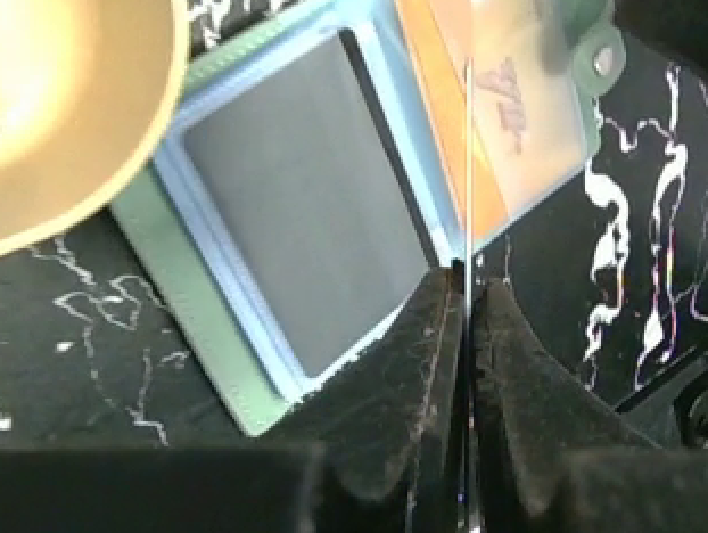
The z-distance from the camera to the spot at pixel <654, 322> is 38.0 centimetres.
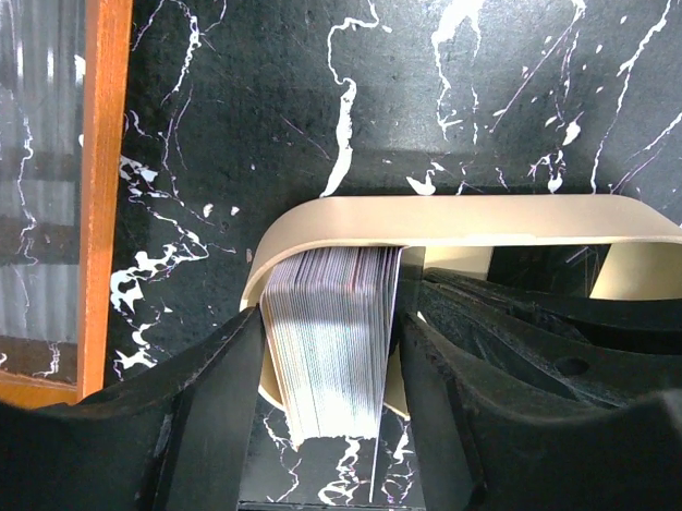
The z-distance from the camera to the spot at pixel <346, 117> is 16.6 centimetres.
